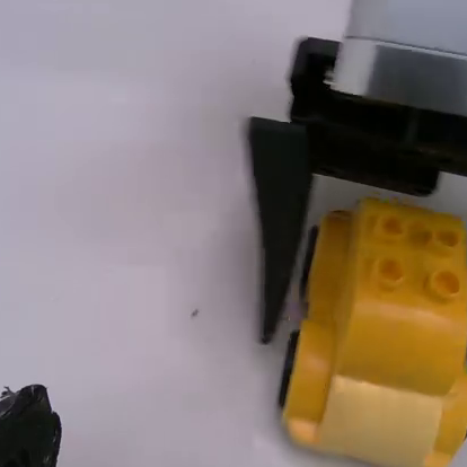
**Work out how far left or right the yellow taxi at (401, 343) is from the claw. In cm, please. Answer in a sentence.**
Measured left/right from the fingertips, the yellow taxi at (401, 343) sits 3.7 cm right.

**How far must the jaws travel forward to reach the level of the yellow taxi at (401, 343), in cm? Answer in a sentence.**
The yellow taxi at (401, 343) lies ahead of the gripper tips, along the gripper axis, by 2.6 cm.

